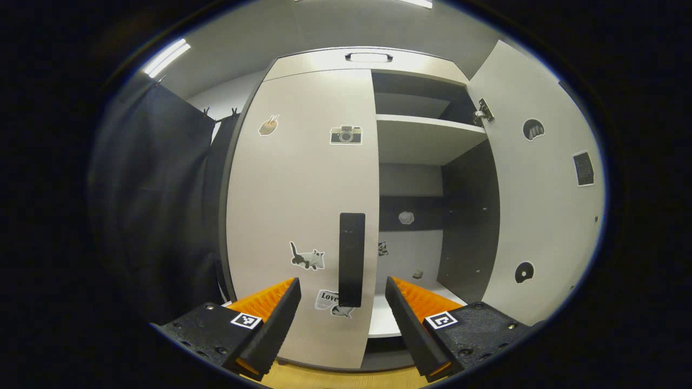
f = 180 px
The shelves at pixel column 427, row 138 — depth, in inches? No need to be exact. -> 13
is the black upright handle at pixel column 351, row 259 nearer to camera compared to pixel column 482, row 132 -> yes
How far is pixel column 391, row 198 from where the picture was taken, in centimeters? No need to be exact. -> 53
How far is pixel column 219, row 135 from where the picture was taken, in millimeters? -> 846
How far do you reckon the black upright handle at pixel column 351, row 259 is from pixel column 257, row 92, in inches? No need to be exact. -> 17
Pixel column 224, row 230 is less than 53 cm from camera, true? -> yes
